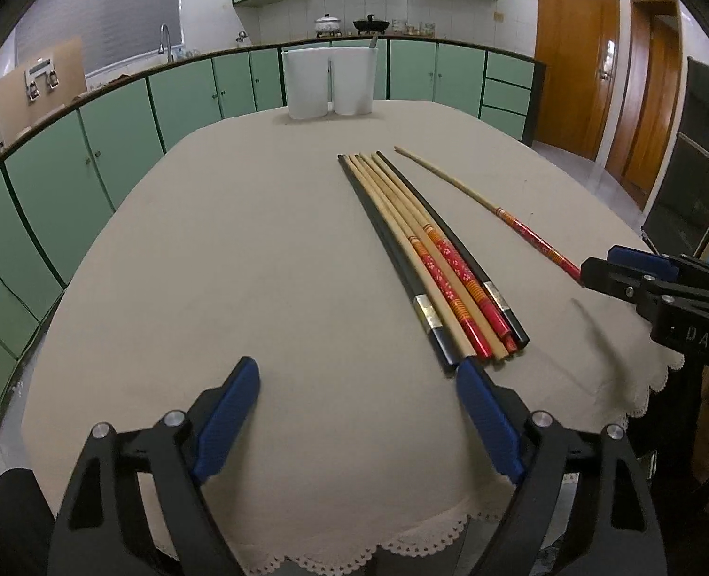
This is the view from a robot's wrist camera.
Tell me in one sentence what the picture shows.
A wrist or gripper camera looks over a table with a group of chopsticks, one more chopstick lying apart near another gripper, and two white containers at the far end, with green kitchen cabinets behind.

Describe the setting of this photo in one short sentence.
It is a kitchen with a cloth-covered table in the foreground.

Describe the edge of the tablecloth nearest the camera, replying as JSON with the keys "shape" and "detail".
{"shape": "scalloped", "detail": "small holes like lace"}

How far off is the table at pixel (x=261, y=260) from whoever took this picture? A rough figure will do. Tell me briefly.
In camera coordinates, the table at pixel (x=261, y=260) has a depth of 17 cm.

